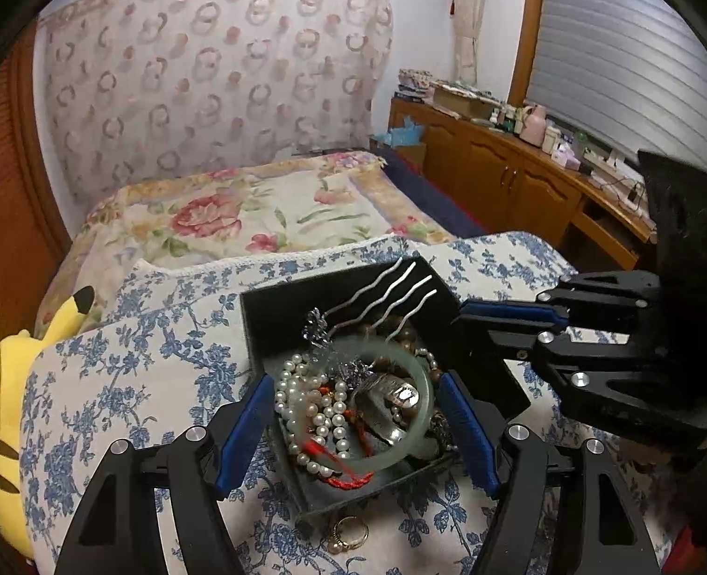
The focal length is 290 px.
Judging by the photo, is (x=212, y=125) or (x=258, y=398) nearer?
(x=258, y=398)

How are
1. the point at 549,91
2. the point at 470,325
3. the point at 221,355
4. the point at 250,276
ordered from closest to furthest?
the point at 470,325, the point at 221,355, the point at 250,276, the point at 549,91

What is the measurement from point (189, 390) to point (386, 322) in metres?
0.149

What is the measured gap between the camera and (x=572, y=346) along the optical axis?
0.309 feet

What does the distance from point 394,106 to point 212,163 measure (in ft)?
4.472

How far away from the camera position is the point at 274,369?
0.188 m

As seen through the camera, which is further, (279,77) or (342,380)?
(279,77)

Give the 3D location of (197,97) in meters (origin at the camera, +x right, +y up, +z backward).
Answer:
(-0.944, 1.166, -1.266)

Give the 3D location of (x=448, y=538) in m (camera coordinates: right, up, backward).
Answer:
(0.056, -0.148, -0.114)

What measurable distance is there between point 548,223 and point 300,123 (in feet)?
5.316

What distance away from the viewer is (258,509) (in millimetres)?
122

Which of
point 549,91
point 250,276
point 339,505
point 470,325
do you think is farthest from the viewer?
point 549,91

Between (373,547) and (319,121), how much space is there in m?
2.090

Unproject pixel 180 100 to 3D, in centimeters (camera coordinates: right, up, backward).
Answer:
(-104.2, 113.9, -122.2)

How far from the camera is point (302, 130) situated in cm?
174.1

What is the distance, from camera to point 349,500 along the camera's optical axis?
3.57 inches

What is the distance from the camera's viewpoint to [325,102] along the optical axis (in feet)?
5.421

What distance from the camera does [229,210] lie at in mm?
876

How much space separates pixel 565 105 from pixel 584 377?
75.65 inches

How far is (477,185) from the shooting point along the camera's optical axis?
4.682 ft

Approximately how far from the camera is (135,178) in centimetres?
137.3

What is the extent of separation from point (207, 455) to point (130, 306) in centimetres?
56.4

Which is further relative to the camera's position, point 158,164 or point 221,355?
point 158,164
